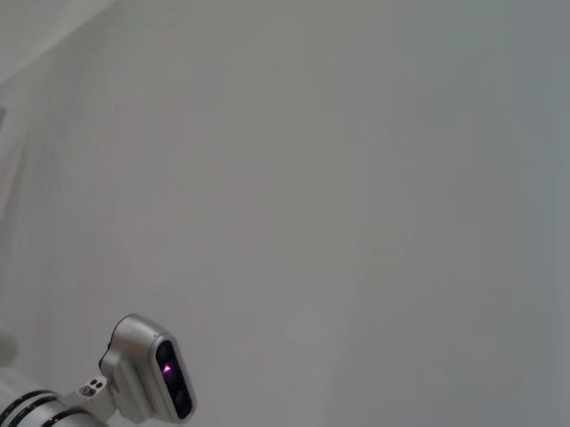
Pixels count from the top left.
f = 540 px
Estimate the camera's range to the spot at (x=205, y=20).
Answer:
47.0 in.
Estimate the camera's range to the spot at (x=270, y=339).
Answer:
29.6 in.
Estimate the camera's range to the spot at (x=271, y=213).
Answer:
33.1 in.
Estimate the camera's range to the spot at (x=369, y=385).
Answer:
24.6 in.
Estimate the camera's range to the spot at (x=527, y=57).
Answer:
25.7 in.
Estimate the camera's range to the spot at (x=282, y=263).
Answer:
31.1 in.
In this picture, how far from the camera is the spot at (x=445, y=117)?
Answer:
27.3 in.
